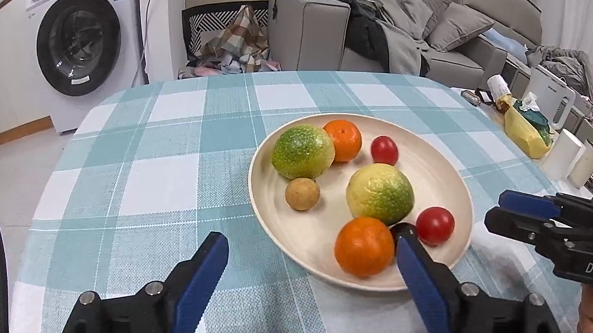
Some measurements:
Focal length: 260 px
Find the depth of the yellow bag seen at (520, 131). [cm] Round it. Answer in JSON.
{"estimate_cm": 50}
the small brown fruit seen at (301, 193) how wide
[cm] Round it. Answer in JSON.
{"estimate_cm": 3}
